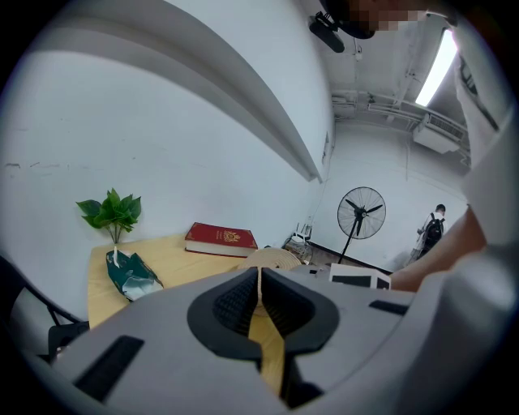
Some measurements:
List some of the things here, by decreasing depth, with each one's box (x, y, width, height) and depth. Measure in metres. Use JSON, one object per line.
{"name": "black standing fan", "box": [337, 187, 49, 76], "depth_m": 1.539}
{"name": "red book", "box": [185, 223, 73, 35], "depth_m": 0.433}

